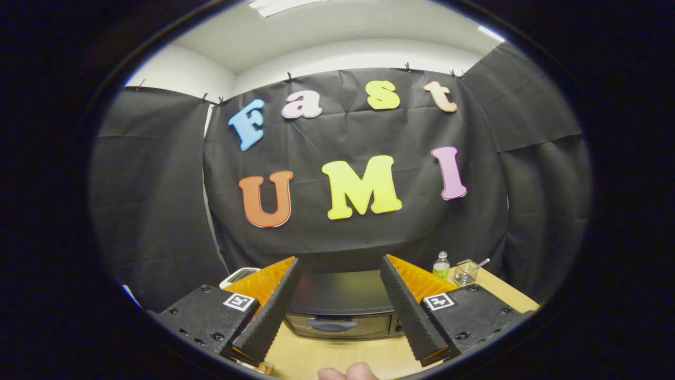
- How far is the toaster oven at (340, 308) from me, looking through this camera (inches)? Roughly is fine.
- around 12 inches
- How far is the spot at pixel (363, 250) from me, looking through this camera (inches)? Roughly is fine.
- around 29 inches
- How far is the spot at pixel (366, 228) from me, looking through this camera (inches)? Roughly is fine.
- around 30 inches
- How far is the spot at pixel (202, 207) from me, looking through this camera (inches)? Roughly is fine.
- around 29 inches
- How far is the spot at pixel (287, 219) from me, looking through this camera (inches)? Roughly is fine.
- around 30 inches
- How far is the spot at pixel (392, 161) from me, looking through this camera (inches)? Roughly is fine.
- around 31 inches
